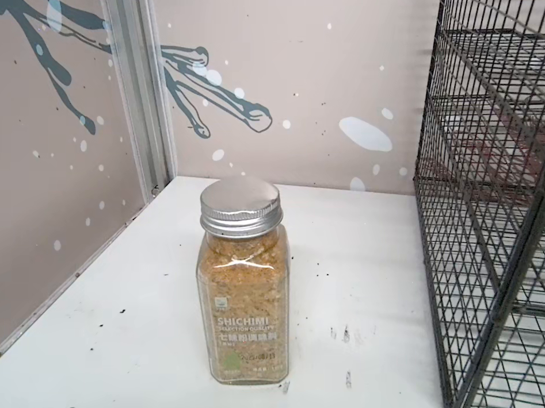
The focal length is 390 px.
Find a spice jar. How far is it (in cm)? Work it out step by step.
Location: (243, 296)
Edge pixels: (197, 282), (289, 280)
Span in the image = √((289 − 197)² + (282 − 280)²) = 92 px
Real span ≈ 4.9 cm
Depth = focal length × real span / span in the image = 390 × 4.9 / 92 = 20.8 cm
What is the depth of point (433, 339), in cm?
26.8
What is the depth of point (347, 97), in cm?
44.7
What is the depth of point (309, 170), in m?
0.501
